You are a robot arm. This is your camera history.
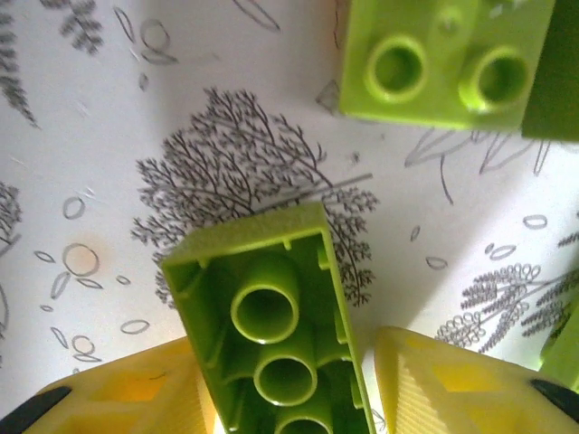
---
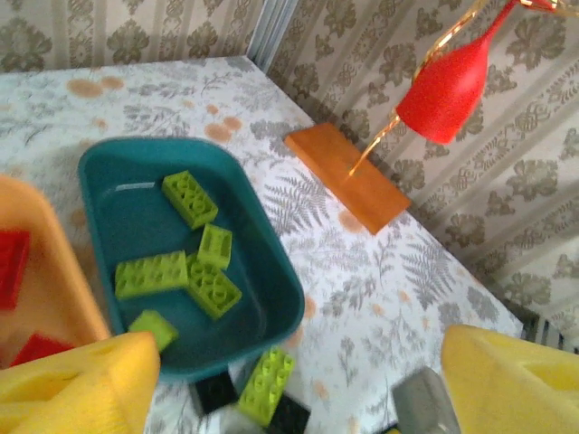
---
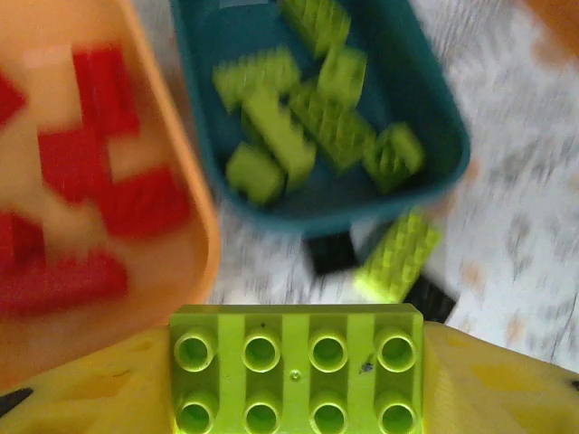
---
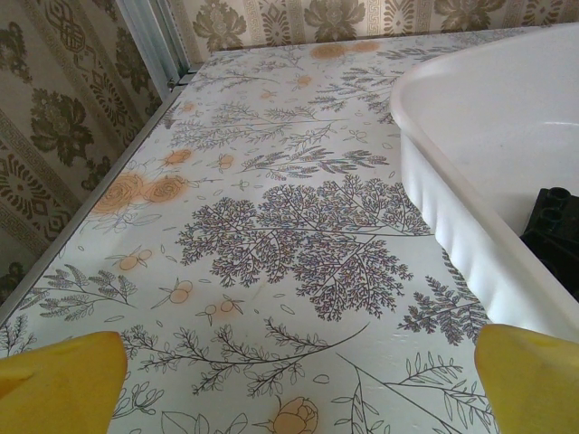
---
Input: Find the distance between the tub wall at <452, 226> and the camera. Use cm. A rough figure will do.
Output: 15 centimeters.
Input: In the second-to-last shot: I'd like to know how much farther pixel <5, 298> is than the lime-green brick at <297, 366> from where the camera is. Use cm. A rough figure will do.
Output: 10 centimeters.
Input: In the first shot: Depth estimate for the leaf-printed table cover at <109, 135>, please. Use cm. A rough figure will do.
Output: 8 centimeters.
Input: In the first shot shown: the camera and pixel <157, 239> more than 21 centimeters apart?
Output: No.
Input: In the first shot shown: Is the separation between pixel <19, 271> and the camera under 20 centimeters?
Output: Yes.
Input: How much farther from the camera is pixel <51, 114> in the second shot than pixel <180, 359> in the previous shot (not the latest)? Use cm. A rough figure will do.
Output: 33 centimeters.
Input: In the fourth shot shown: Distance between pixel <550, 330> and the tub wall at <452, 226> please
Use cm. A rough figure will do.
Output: 6 centimeters.
